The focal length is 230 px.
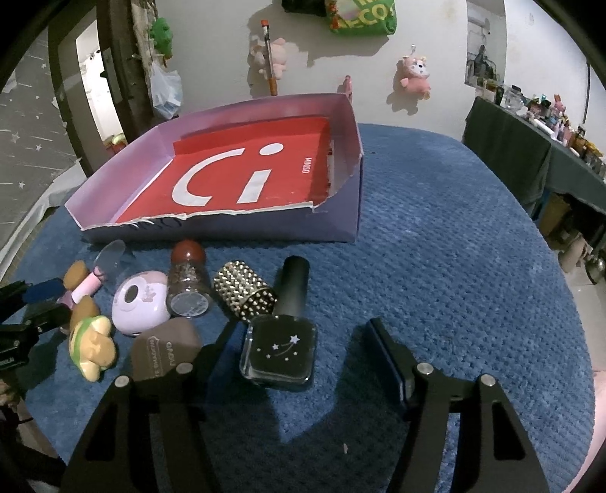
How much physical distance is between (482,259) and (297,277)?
5.71 inches

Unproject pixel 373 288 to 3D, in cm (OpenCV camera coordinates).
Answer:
(4.3, 1.6, 13.9)

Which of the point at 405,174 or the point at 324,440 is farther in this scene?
the point at 405,174

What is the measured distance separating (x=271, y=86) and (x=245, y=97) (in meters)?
0.249

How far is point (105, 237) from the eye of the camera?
18.0 centimetres

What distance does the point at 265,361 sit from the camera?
0.316 ft

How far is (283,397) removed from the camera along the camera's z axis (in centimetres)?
10.2

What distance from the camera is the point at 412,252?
15.5 cm

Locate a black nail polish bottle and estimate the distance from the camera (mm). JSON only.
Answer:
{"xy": [282, 351], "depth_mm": 100}

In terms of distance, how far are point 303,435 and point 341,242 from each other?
127mm

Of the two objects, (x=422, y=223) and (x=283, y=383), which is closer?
(x=283, y=383)

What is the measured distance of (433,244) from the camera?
0.518 ft

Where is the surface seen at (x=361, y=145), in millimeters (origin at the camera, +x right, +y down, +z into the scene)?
(33, -68, 119)

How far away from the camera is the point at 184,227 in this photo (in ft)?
0.511

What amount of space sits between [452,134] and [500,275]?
143.3 cm

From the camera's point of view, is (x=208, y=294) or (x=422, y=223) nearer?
(x=208, y=294)

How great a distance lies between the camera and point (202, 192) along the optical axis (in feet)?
0.765

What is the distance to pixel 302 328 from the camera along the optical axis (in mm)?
107
